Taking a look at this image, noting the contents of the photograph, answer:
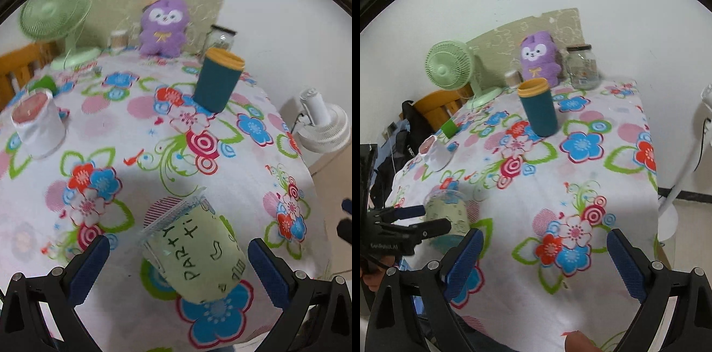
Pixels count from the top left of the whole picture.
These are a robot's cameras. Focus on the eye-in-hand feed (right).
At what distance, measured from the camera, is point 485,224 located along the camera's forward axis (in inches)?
9.20

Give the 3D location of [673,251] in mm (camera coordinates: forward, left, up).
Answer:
(665, -815, -441)

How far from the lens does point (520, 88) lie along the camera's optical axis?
0.279m

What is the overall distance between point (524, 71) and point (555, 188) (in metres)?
0.472

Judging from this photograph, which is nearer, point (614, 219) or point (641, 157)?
point (614, 219)

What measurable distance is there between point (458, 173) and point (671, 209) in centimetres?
116.5

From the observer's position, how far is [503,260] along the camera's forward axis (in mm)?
190

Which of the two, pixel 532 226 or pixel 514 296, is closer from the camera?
pixel 514 296

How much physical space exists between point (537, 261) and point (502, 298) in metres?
0.066

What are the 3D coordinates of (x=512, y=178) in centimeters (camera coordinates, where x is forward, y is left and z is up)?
(27.8, 3.9, -0.4)

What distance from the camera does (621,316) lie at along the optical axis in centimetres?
10.8

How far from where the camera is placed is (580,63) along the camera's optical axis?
0.377 m

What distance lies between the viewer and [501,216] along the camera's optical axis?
0.770 ft

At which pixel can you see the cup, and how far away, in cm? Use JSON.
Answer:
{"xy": [446, 214], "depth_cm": 19.3}

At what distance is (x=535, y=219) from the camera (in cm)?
21.5

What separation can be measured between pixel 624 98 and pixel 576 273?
1.373ft

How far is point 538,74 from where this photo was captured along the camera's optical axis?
478 mm

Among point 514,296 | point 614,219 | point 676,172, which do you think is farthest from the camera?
point 676,172
